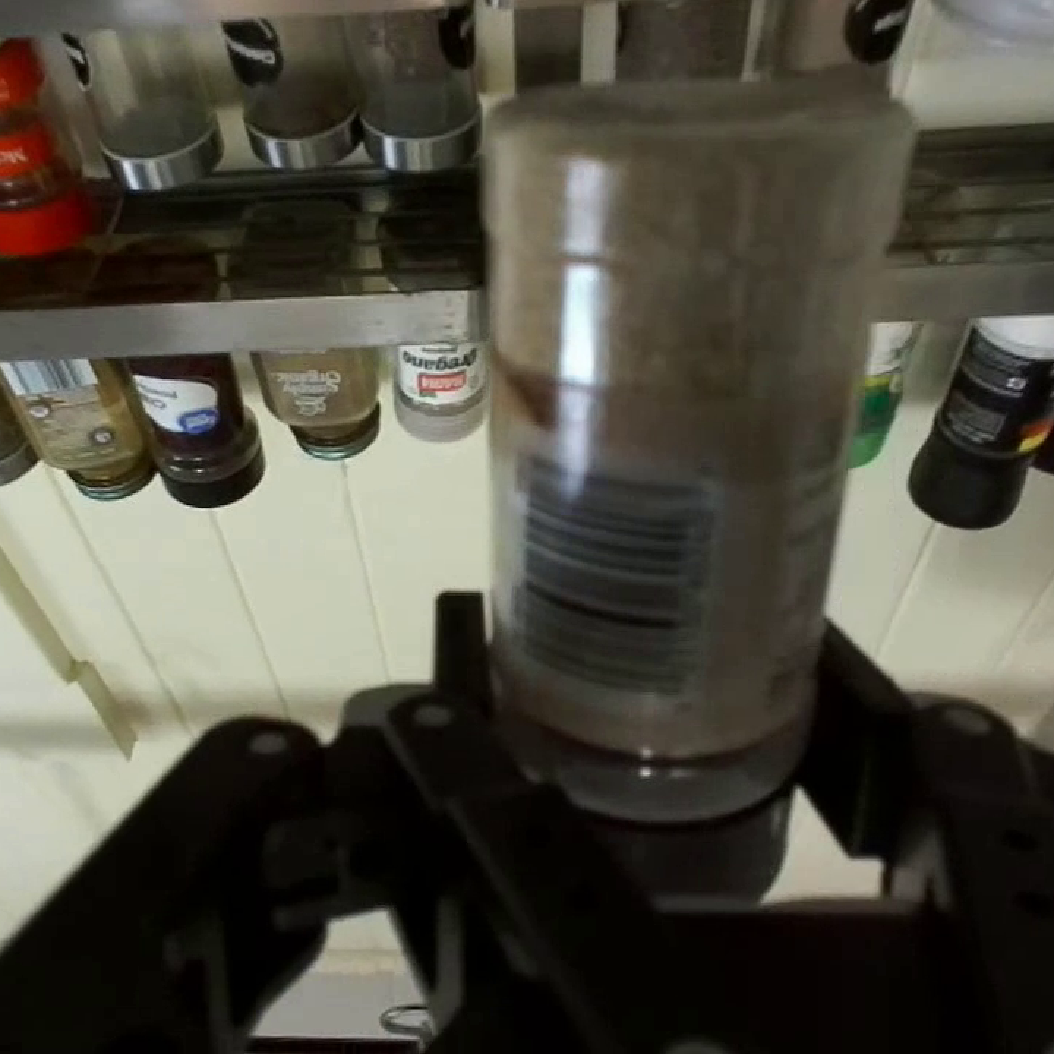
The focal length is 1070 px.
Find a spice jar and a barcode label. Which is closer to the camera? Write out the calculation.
Spice jar: at (286, 53), depth ≈ 37.1 cm
Barcode label: at (618, 532), depth ≈ 12.2 cm
Compare the depths: 12.2 < 37.1
Closer to the camera: barcode label
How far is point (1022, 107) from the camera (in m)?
0.417
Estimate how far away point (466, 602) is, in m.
0.155
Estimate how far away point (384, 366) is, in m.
0.490
